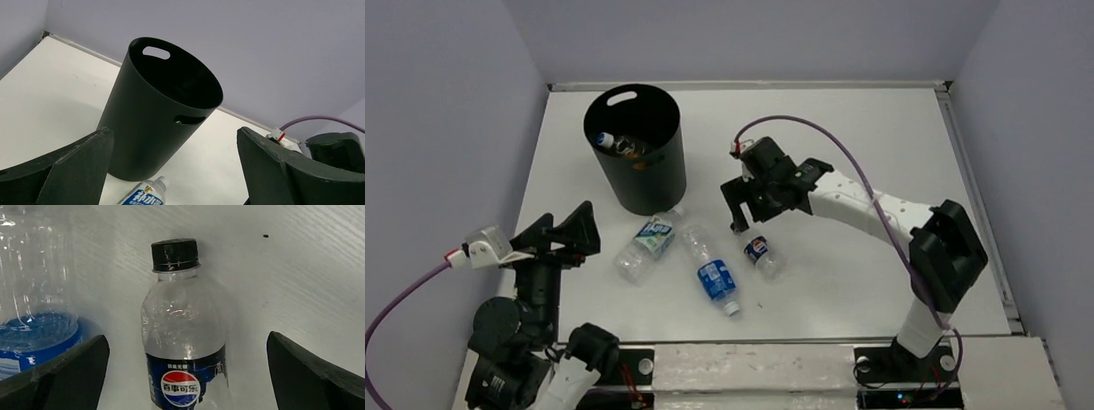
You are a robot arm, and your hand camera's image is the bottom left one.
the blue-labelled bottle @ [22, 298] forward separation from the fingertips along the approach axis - 2.0 inches
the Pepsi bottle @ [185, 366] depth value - 7.6 inches
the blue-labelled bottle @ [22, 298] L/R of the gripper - Left
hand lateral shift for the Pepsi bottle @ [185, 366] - 0.1 inches to the left
